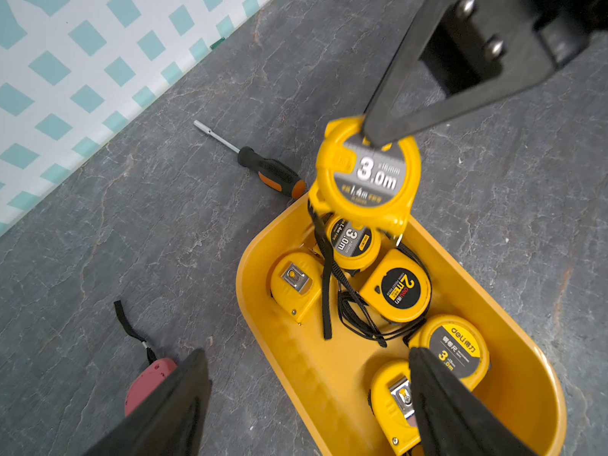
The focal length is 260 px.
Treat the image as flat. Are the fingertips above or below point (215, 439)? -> The fingertips appear above point (215, 439) in the image.
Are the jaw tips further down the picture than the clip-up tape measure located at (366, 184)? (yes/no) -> Yes.
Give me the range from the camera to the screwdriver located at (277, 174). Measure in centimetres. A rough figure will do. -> About 29 cm from the camera.
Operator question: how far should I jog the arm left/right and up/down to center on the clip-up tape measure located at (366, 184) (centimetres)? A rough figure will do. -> I'd say 3 cm right and 5 cm up.
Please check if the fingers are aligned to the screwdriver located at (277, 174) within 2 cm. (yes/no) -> no
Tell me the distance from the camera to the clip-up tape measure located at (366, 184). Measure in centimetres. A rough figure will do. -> That's 12 cm.
